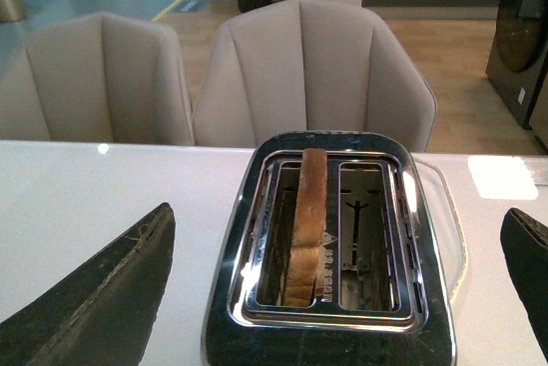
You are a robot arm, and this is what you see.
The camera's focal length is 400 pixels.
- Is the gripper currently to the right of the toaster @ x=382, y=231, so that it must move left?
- No.
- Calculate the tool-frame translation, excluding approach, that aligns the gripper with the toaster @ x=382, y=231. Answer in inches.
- It's 2.1 inches to the right and 6.3 inches down.
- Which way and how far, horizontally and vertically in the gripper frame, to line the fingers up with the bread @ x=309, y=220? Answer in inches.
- The in-plane displacement from the gripper axis to the bread @ x=309, y=220 amounts to 0.2 inches to the left and 4.2 inches down.
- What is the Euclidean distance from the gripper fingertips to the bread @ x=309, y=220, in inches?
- roughly 6.2 inches
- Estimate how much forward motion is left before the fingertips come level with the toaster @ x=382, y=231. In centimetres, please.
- That'd be 16.0 centimetres.
